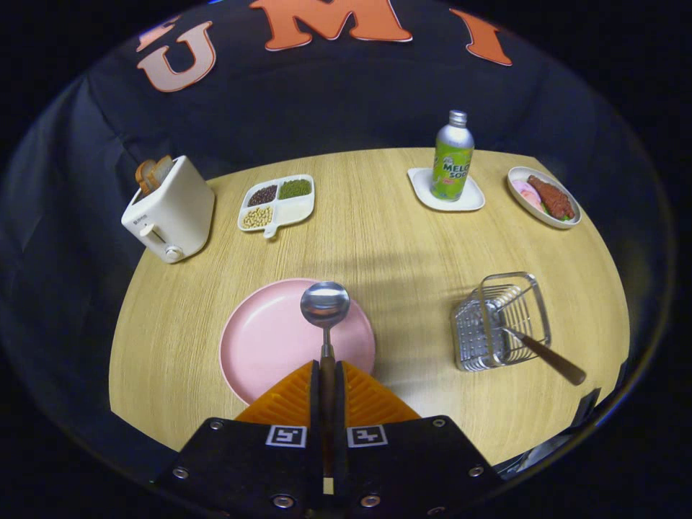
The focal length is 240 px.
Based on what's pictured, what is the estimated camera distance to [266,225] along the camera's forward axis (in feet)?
1.347

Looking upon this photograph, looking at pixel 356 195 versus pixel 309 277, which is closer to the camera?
pixel 309 277

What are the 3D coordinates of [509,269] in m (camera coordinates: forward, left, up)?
(0.298, -0.251, -0.014)

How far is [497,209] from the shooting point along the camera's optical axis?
37.0 cm

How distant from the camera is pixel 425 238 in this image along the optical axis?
356mm

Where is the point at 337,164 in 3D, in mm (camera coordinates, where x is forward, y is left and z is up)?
(532, 16, 264)

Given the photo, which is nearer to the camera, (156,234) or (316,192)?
(156,234)

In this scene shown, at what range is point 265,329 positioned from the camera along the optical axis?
292 mm

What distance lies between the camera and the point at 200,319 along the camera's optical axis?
1.061ft

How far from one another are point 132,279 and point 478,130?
3.457ft

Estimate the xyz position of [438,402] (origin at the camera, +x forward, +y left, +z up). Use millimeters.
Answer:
(211, -113, -188)

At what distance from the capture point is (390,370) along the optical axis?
248 mm

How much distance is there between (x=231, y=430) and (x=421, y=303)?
0.907ft

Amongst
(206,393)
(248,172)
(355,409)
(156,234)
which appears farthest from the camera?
(248,172)

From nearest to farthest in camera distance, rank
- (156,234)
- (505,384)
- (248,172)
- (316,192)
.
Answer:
(505,384) < (156,234) < (316,192) < (248,172)

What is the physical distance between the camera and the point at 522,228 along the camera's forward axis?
0.335 meters

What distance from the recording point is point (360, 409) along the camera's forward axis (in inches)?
3.28

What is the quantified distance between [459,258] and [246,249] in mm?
356

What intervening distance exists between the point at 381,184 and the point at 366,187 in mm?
32

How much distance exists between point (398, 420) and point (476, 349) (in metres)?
0.180

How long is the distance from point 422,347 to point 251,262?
0.304 meters

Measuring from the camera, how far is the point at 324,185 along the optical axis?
483 millimetres

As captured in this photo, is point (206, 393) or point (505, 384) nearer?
point (505, 384)
